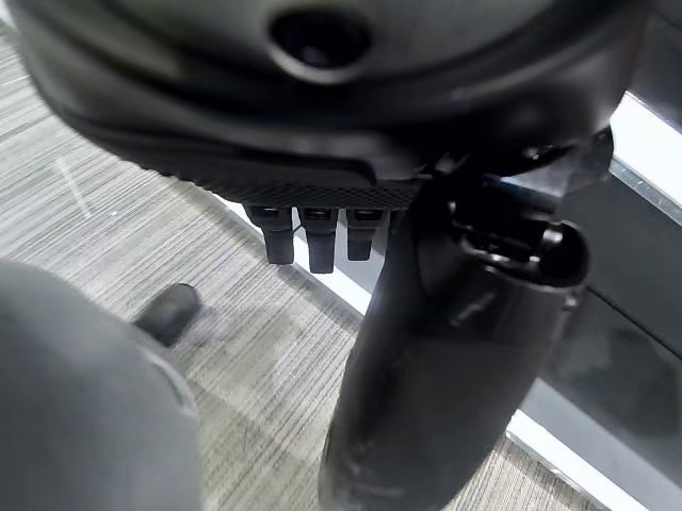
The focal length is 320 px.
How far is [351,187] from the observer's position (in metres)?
0.07

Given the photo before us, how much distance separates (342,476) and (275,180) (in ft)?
0.27

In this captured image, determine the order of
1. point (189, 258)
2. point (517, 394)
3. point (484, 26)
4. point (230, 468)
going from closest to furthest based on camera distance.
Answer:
point (484, 26)
point (517, 394)
point (230, 468)
point (189, 258)

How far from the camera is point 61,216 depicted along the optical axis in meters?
0.58

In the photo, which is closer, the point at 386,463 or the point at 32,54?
the point at 32,54

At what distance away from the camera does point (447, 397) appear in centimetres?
6.9

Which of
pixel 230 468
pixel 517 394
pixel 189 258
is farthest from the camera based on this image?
pixel 189 258

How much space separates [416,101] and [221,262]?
0.61 meters

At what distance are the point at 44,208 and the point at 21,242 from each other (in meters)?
0.07

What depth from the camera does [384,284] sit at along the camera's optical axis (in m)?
0.07

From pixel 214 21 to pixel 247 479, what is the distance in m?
0.59

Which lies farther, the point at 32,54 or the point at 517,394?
the point at 517,394

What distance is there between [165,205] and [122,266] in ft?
0.45

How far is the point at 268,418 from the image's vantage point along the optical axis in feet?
1.73

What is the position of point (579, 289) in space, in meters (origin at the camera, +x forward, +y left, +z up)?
(0.056, -0.039, -0.004)

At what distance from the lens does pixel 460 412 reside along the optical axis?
7.1cm

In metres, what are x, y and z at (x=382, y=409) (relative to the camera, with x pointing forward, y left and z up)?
(0.076, -0.006, -0.033)

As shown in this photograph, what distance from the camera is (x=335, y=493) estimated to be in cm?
9.8

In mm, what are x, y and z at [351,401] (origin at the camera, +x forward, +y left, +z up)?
(84, 1, -34)

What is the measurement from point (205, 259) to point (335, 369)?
0.31m

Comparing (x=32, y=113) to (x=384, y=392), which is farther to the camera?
(x=32, y=113)

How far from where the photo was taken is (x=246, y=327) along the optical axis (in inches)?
22.35

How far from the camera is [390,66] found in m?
0.04
